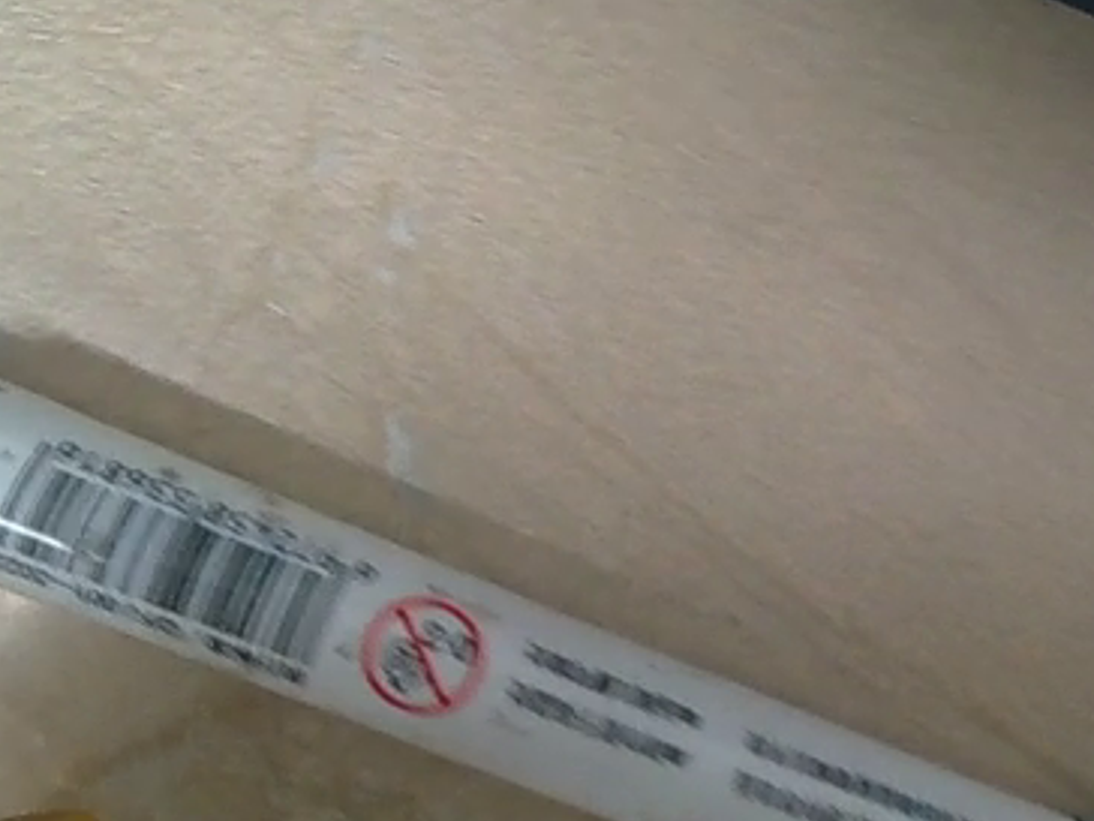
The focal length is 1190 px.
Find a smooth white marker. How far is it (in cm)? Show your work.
Pixel: (500, 669)
Endpoints: (540, 792), (604, 633)
Size in pixels = √((604 - 540)² + (792 - 633)²) = 171 px
True size ≈ 1.3 cm
Depth = focal length · true size / size in pixels = 1190 · 1.3 / 171 = 9.0 cm
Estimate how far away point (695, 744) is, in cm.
9.0
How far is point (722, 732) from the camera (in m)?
0.091
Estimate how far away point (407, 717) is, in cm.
8.8
